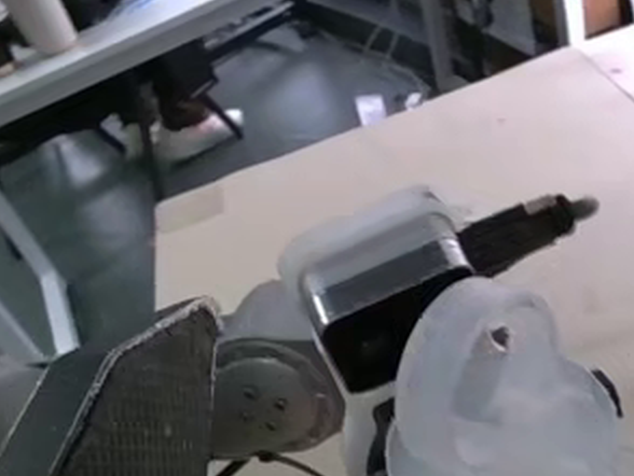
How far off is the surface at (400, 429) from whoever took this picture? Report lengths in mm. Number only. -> 145
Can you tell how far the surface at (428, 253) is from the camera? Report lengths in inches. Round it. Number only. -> 8
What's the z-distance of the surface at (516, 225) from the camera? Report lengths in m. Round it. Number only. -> 0.22
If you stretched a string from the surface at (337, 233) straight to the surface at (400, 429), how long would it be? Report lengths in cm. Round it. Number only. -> 9
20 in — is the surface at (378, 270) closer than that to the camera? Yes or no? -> yes
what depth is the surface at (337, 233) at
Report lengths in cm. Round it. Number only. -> 23
